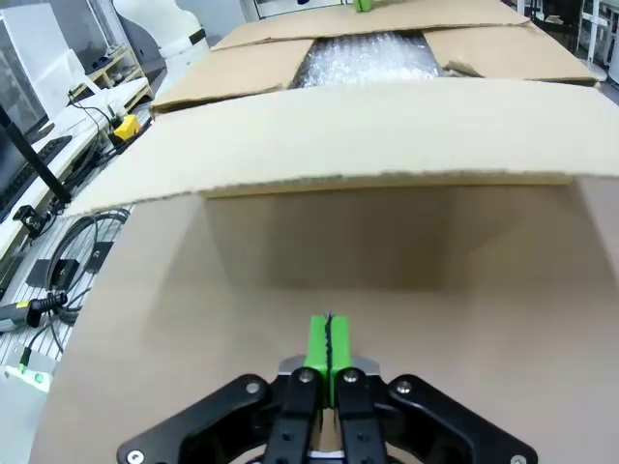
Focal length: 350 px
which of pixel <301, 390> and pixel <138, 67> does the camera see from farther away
pixel <138, 67>
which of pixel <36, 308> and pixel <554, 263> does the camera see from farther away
pixel <36, 308>
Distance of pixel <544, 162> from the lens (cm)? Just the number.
10.3
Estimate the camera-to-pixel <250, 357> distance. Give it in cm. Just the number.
21.2
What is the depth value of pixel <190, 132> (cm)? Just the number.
19.6
